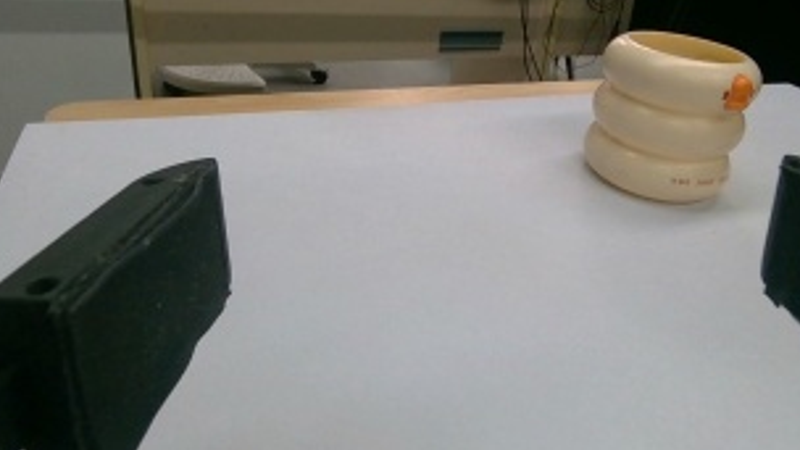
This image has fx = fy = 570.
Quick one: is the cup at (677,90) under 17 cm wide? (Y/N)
Y.
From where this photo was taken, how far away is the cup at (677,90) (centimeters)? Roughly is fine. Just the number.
36
